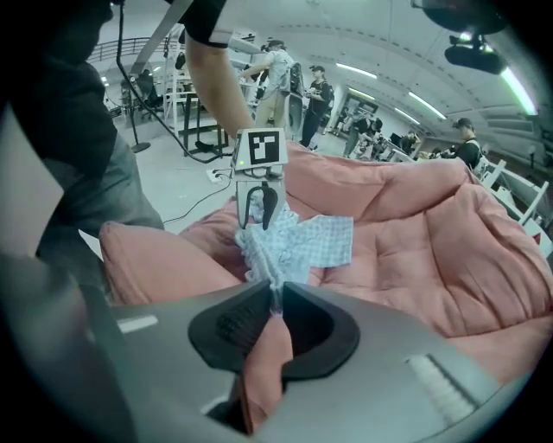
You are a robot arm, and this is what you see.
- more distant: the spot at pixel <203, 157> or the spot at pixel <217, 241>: The spot at pixel <203, 157>.
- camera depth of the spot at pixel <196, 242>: 274 millimetres.
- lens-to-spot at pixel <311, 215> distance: 439 millimetres.
